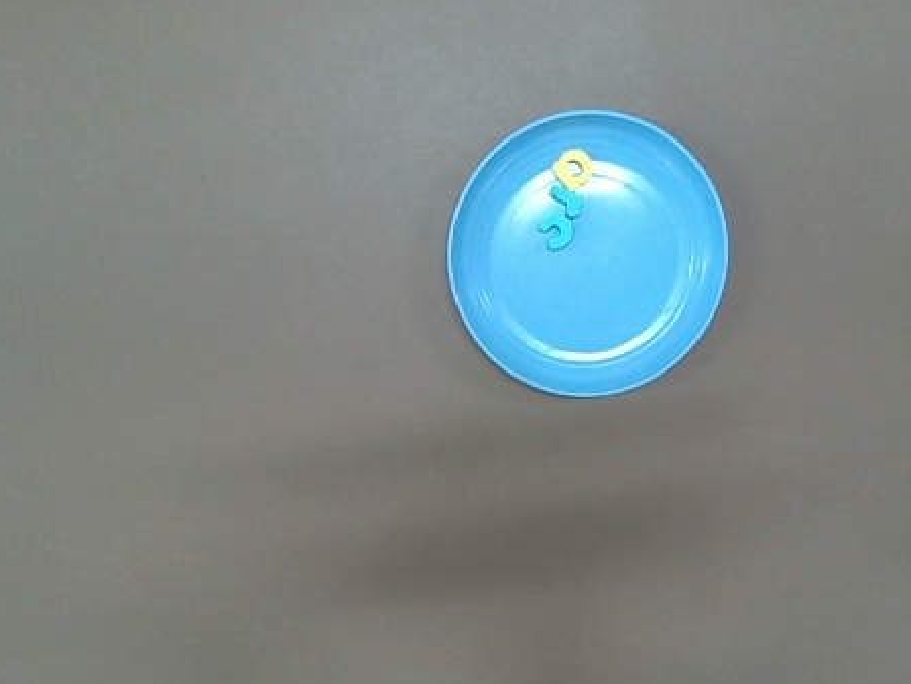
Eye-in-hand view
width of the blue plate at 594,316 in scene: 19.7 cm
